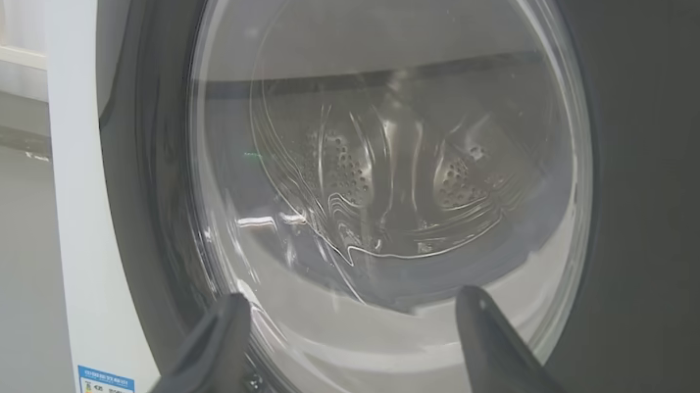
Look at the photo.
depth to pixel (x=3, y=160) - 1.3 m
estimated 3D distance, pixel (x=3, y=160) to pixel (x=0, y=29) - 0.3 m
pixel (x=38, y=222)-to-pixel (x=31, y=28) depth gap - 0.2 m
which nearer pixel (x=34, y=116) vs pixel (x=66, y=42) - pixel (x=66, y=42)
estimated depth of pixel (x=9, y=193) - 1.1 m
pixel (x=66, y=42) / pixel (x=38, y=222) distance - 0.8 m
